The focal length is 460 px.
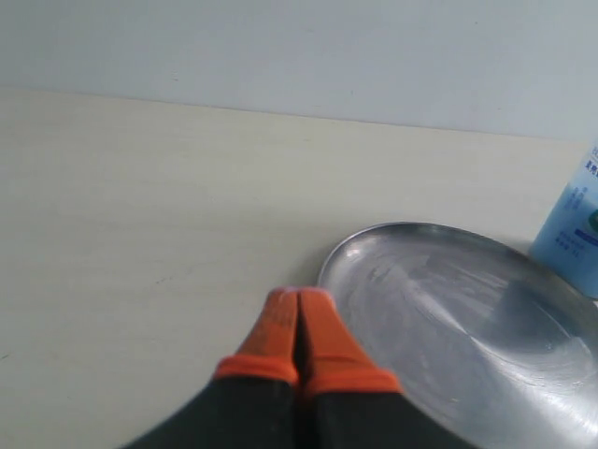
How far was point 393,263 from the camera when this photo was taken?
1.377 ft

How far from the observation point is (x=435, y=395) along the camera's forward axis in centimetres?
31.4

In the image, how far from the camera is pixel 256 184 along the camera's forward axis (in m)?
0.51

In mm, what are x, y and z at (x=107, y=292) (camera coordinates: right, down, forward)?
(-144, 67, 351)

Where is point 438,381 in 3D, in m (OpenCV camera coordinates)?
(0.099, 0.124, 0.324)

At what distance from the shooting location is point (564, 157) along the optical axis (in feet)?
2.32

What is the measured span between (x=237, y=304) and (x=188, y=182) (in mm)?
178

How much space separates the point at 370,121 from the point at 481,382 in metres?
0.45

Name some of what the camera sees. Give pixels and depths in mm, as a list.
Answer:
- bottle (575, 235): 429 mm

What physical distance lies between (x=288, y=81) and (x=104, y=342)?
444mm

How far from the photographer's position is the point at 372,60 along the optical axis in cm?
64.8

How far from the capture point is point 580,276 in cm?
43.8

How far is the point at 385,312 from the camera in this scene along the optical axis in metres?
0.37

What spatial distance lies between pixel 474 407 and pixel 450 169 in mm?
359

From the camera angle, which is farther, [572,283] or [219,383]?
[572,283]

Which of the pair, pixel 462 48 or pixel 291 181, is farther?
pixel 462 48

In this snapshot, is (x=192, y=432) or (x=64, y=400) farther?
(x=64, y=400)

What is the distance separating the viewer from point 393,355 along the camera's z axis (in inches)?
13.19
